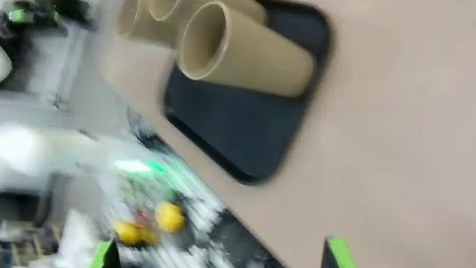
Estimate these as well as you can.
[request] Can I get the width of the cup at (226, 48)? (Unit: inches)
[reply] 3.0
